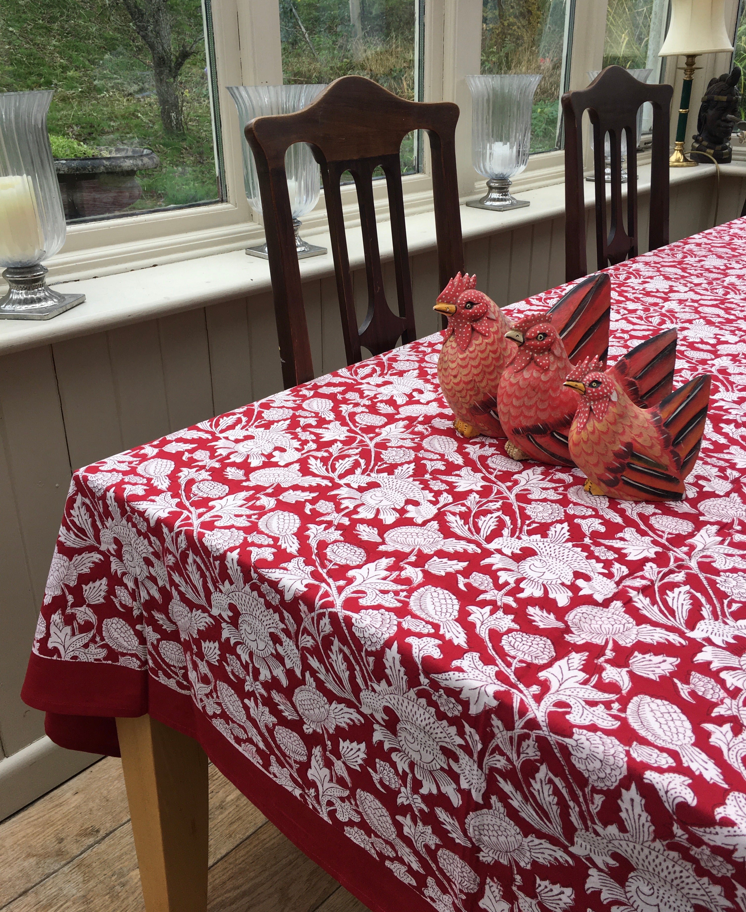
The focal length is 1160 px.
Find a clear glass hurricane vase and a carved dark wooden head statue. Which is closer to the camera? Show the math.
Clear glass hurricane vase: pixel (294, 156), depth ≈ 205.9 cm
Carved dark wooden head statue: pixel (718, 118), depth ≈ 347.2 cm
Depths: 205.9 < 347.2
Closer to the camera: clear glass hurricane vase
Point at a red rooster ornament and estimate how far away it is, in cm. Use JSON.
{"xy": [557, 401], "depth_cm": 137.0}
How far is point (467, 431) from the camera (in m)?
1.47
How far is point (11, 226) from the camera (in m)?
1.76
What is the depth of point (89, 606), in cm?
140.1
